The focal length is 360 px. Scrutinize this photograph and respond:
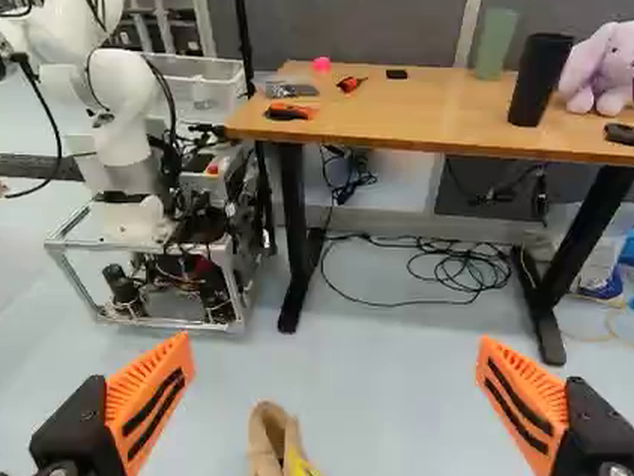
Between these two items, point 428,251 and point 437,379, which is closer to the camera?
point 437,379

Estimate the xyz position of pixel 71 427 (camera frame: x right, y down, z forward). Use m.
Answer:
(-0.081, 0.062, 0.116)

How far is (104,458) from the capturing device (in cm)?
11.0

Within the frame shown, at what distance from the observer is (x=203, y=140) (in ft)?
3.70

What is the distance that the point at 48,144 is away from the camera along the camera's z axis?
2.54 metres

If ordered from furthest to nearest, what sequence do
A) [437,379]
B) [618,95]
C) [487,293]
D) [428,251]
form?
[428,251], [487,293], [437,379], [618,95]

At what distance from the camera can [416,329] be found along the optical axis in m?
1.20

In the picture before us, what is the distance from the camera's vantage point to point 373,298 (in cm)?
132.2

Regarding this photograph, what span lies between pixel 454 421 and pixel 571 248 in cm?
61.2

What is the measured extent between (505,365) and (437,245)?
4.843 feet

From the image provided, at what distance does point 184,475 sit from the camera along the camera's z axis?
0.87 meters

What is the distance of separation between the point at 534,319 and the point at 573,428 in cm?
129.0

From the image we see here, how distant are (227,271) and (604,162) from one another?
0.87 metres

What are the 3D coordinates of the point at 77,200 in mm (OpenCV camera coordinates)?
(-1247, -189, 1945)

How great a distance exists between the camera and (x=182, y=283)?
3.910ft

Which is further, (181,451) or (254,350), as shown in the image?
(254,350)

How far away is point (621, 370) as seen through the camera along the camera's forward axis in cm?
104.3
